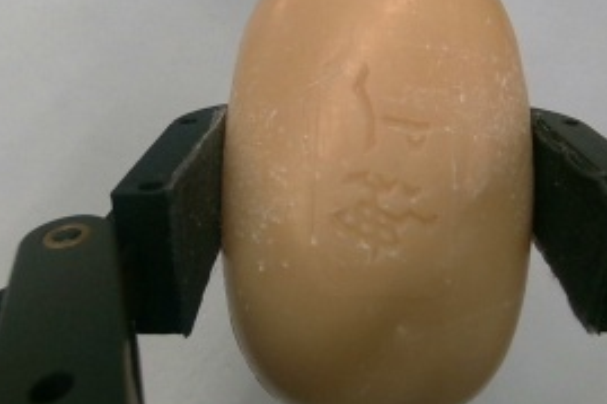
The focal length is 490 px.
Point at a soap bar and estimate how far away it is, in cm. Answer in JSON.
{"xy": [377, 150], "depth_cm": 7.6}
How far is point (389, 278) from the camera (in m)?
0.075
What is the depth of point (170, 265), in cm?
7.2
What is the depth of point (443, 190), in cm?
7.7
